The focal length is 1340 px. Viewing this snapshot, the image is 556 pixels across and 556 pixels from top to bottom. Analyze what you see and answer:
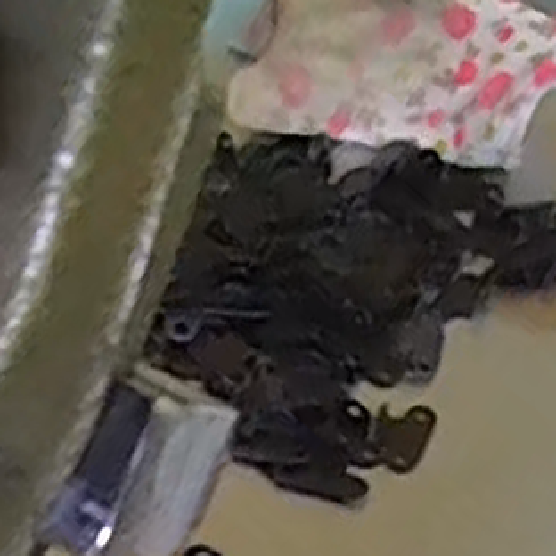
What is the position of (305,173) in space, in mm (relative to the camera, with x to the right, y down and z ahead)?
(11, -40, 523)

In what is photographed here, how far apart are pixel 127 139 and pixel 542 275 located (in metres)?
0.368

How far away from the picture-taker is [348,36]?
53.5 cm

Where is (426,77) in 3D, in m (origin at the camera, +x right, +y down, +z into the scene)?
(0.059, -0.079, 0.539)

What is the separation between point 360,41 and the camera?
0.536 metres

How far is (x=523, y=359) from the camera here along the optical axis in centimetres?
45.1

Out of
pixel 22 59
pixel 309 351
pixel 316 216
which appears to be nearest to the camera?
pixel 22 59

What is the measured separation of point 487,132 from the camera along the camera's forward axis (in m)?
0.511

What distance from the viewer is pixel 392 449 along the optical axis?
0.415 metres

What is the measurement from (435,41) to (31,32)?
1.366 feet

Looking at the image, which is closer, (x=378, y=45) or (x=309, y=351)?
(x=309, y=351)

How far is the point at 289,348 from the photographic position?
17.37 inches

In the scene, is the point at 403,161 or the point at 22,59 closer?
the point at 22,59

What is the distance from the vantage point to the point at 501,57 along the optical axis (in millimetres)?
524

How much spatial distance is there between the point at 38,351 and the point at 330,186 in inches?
15.09

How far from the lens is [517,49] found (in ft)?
1.711

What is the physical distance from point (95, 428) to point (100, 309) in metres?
0.014

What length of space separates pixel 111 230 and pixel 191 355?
0.304 meters

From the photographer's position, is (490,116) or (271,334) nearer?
(271,334)

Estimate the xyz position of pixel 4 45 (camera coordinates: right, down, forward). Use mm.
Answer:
(-27, -23, 137)

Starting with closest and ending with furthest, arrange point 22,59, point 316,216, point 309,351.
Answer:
1. point 22,59
2. point 309,351
3. point 316,216

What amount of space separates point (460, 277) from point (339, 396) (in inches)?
3.20

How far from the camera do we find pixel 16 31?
137 millimetres
